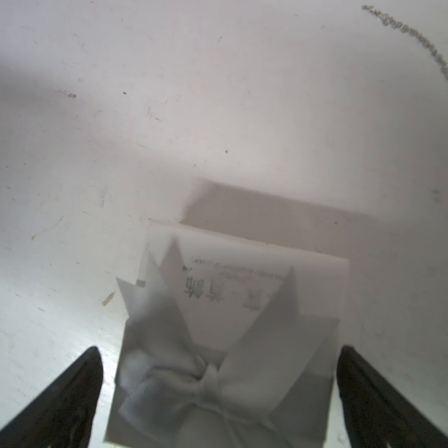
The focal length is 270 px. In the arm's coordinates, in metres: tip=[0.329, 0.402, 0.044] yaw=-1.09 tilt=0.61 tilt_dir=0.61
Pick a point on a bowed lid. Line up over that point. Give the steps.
Bowed lid: at (236, 302)
Spot straight below the gripper: (221, 360)
Error right in the picture ≈ 0.006 m
Error up in the picture ≈ 0.020 m
Picture right, in the arm's axes = (cos(yaw), sin(yaw)) = (cos(-1.09), sin(-1.09)) = (0.462, -0.887)
Picture up, in the arm's axes = (-sin(yaw), cos(yaw)) = (0.887, 0.462)
Move = error right × picture right + error up × picture up = 0.006 × (0.462, -0.887) + 0.020 × (0.887, 0.462) = (0.021, 0.004) m
Target = tip + move = (0.329, 0.402) + (0.021, 0.004) = (0.350, 0.406) m
Length of the move = √(0.021² + 0.004²) = 0.021 m
Lined up to begin with (within 0.02 m)? 0.021 ≥ 0.02, so no
